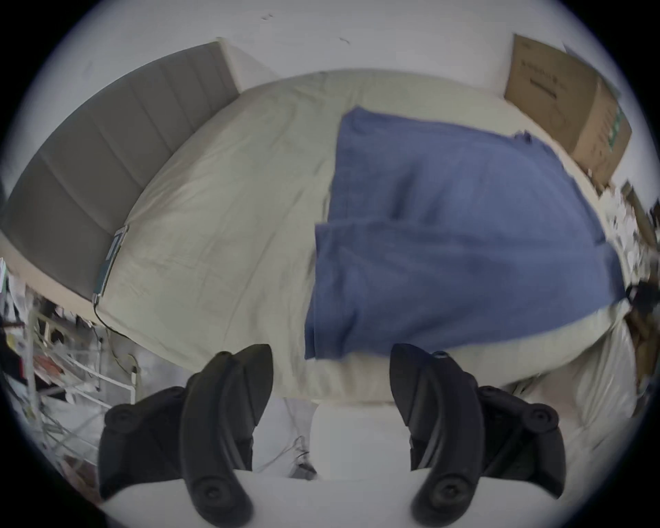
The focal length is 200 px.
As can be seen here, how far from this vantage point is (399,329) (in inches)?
5.29

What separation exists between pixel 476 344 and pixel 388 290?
3.58 inches

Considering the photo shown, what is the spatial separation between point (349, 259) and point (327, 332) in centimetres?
6.4

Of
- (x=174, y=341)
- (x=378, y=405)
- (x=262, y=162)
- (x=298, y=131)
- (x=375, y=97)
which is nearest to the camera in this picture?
(x=378, y=405)

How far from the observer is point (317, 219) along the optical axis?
0.645 feet

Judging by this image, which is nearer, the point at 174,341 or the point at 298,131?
the point at 174,341

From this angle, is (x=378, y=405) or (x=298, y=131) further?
(x=298, y=131)

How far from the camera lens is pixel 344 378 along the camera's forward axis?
129 mm

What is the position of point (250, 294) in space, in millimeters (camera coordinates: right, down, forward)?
(-72, 27, 165)

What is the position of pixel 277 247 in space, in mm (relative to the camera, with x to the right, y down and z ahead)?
(-51, -17, 186)

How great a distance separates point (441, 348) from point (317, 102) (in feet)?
1.77

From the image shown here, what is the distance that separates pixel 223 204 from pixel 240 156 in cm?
12.5

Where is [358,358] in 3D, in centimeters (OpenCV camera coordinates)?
(2.1, 7.0, 13.4)

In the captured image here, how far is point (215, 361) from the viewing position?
0.07 metres

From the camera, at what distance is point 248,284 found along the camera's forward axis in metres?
0.17

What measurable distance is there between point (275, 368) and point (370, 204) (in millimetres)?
178

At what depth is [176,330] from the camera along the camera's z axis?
0.16 m

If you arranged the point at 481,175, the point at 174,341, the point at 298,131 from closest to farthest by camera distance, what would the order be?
1. the point at 174,341
2. the point at 481,175
3. the point at 298,131

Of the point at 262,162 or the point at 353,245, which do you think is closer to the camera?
the point at 353,245

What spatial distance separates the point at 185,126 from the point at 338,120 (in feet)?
1.88

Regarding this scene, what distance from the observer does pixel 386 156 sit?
9.26 inches

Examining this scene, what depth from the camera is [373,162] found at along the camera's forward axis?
0.753 feet

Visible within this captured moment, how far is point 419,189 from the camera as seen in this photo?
0.20m
